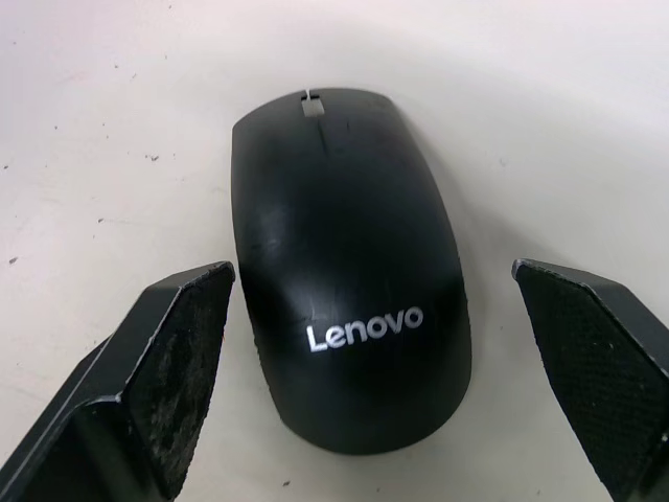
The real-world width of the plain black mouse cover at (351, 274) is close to 55 millimetres.
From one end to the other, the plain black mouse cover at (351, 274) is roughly 106 millimetres.
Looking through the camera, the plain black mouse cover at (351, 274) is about 95 millimetres away.
